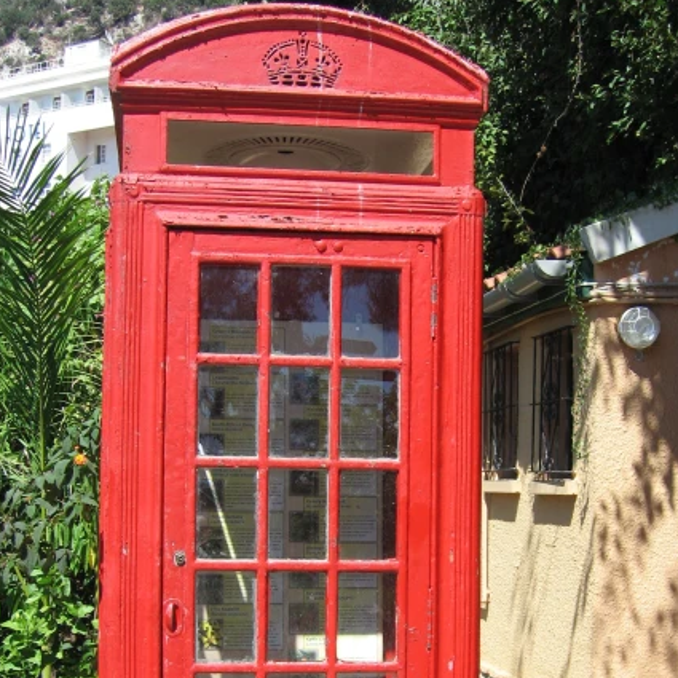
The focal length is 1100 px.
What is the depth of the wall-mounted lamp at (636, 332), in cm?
719.5
